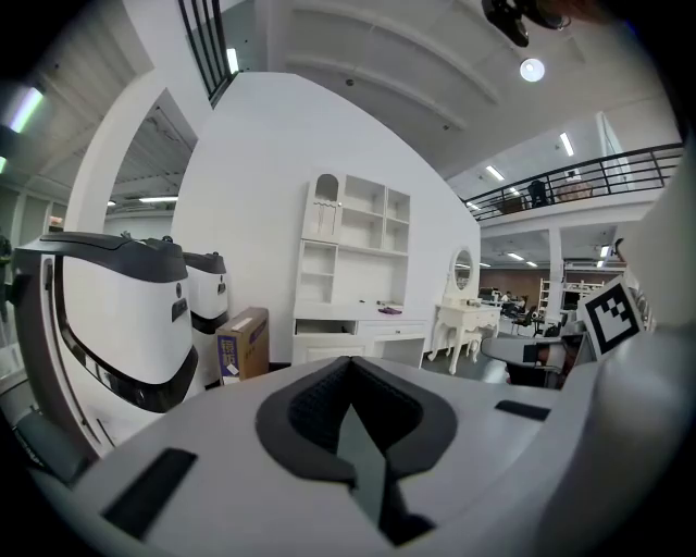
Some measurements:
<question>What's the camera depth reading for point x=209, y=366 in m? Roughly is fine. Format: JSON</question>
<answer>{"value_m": 0.8}</answer>
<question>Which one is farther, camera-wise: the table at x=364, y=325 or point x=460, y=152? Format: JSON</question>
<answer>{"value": "point x=460, y=152"}</answer>
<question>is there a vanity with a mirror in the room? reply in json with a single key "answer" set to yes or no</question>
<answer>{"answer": "yes"}</answer>
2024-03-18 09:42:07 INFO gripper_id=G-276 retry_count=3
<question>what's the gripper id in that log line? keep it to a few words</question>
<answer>it's G-276</answer>
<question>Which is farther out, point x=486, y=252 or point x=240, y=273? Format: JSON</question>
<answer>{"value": "point x=486, y=252"}</answer>
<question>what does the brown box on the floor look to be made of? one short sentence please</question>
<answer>it looks like it's made of cardboard.</answer>
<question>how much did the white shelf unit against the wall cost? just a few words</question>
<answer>can't tell from the photo</answer>
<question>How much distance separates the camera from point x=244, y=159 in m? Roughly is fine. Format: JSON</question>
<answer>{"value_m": 1.2}</answer>
